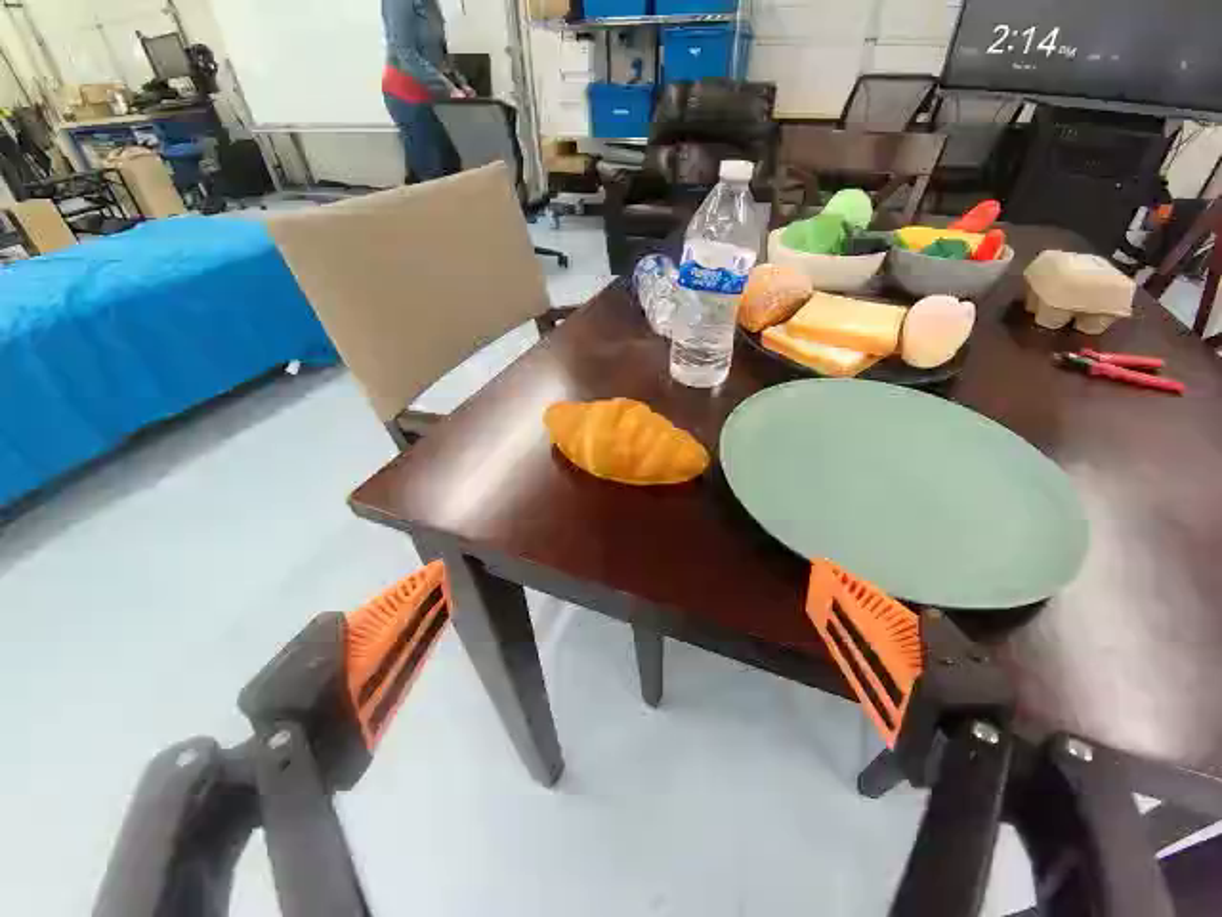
1. Check whether the width of the golden-brown croissant is under 10 cm.
yep
2. Please estimate the real-world length of the golden-brown croissant, taking its longest visible dimension. In cm, please. Tell me briefly.
Approximately 12.4 cm.
3. the depth at the golden-brown croissant, in cm? Answer in a sentence.
That's 34.8 cm.
4. I'd like to know which is nearer the camera: the beige chair or the egg carton. Answer in a sentence.
The closer one is the egg carton.
